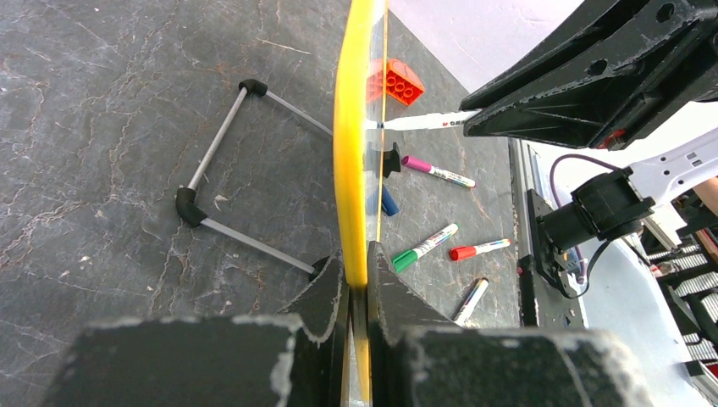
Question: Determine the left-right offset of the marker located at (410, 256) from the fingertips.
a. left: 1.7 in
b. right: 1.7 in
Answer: b. right: 1.7 in

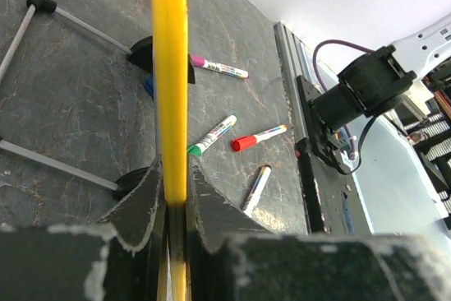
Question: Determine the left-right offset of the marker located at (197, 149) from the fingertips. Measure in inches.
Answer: Right: 0.6 in.

